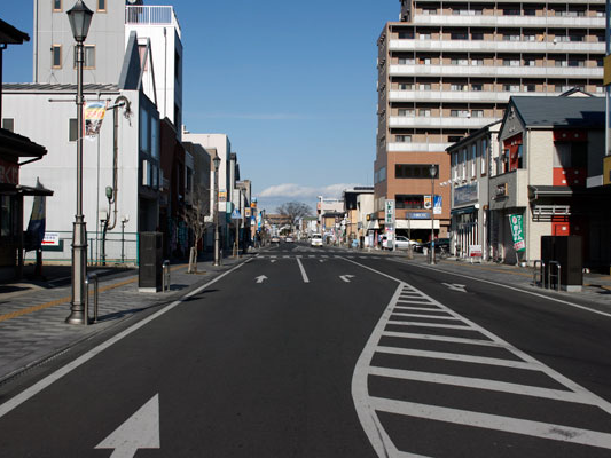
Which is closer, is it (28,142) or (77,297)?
(77,297)

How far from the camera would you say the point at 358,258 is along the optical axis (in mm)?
48620

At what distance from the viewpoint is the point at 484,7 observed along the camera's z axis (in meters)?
75.8

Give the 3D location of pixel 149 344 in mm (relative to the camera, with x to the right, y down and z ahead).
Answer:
(-2390, 1767, 9510)

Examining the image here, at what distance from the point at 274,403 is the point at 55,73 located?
39410 millimetres

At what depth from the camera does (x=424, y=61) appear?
3016 inches

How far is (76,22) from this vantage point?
36.3 ft

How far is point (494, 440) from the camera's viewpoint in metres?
5.10

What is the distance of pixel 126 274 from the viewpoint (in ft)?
85.4

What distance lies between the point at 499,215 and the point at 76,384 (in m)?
36.2

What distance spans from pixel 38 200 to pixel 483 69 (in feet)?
212

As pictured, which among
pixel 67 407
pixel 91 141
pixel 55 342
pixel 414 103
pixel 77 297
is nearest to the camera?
pixel 67 407

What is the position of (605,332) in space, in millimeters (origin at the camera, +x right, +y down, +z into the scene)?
(5401, 1867, 11318)

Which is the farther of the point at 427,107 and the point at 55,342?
the point at 427,107

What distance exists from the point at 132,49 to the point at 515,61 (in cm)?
5477

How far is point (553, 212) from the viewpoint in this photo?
114 feet

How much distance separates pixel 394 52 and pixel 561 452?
76.0 m

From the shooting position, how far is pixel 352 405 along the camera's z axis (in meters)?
6.04

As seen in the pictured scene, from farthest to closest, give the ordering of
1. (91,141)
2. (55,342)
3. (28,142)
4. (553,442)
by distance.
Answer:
(91,141)
(28,142)
(55,342)
(553,442)

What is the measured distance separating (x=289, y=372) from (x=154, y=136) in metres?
32.0

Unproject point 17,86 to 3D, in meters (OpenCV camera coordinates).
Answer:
(-15.18, -7.53, 32.59)

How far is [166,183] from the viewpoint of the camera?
4074 centimetres

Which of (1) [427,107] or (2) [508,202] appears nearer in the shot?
(2) [508,202]
